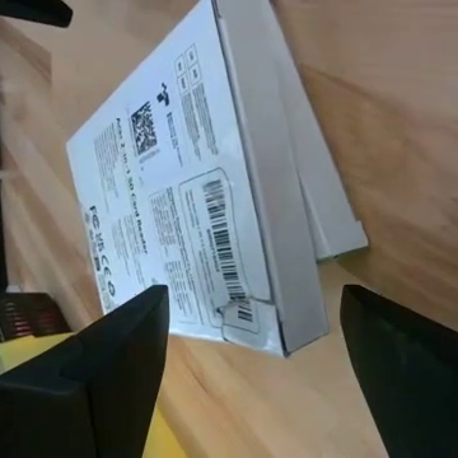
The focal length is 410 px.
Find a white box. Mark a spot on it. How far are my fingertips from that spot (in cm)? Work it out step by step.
Where the fingertips would meet: at (258, 304), depth: about 11.0 cm
White box: at (213, 201), depth: about 10.3 cm
Forward = object depth - fingertip depth = 10.3 - 11.0 = -0.7 cm
Right of the fingertips: about -1.2 cm
Down from the fingertips: about -2.7 cm
Total distance = sqrt(forward^2 + right^2 + down^2) = sqrt((-0.7)^2 + (-1.2)^2 + (-2.7)^2) = 3.0 cm
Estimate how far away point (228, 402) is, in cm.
17.6
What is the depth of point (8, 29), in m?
0.364
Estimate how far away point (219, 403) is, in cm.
18.2
